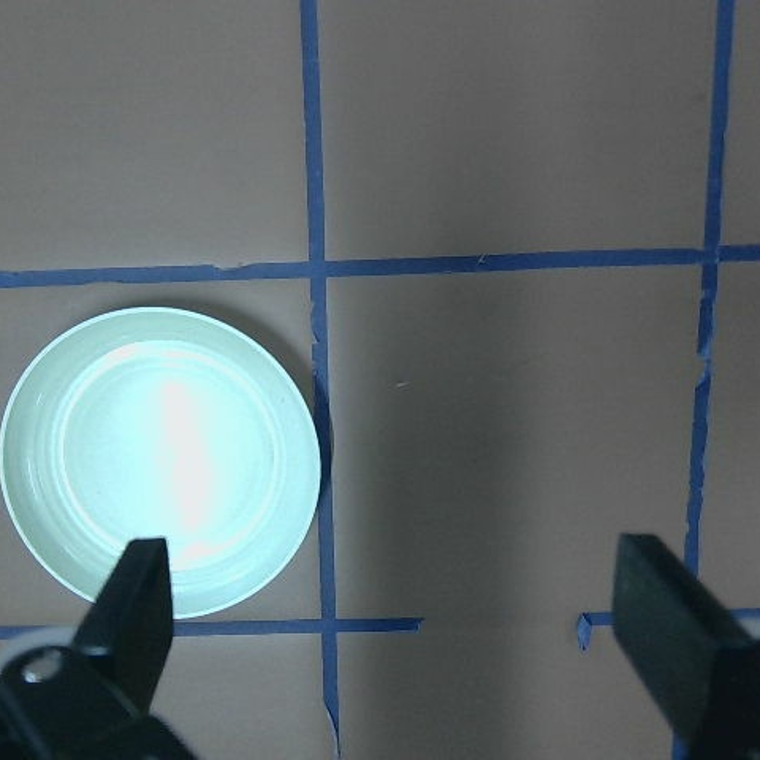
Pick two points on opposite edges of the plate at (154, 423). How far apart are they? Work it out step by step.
Physical span ≈ 19.8 cm
Opposite edges: (2, 428), (318, 490)
Apparent span = √((318 - 2)² + (490 - 428)²) = 322 px
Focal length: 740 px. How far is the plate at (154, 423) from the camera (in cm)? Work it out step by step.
Distance = focal length × physical span / apparent span = 740 × 19.8 / 322 = 45.5 cm
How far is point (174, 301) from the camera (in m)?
0.45
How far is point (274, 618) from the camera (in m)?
0.49
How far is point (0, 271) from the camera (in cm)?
45.2
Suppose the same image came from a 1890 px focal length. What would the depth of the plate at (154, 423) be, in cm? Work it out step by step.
Distance = focal length × physical span / apparent span = 1890 × 19.8 / 322 = 116.2 cm
